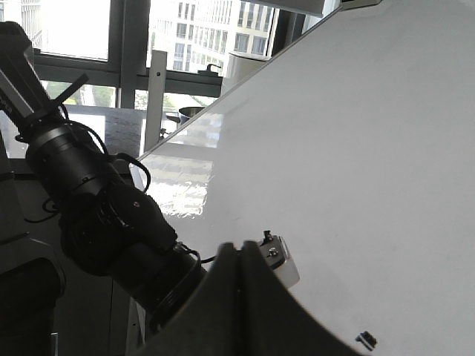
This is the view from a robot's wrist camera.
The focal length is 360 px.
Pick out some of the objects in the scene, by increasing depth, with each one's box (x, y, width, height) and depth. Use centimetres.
- small black object: [356, 331, 21, 20]; 34.0 cm
- white cylindrical container: [221, 52, 49, 43]; 125.5 cm

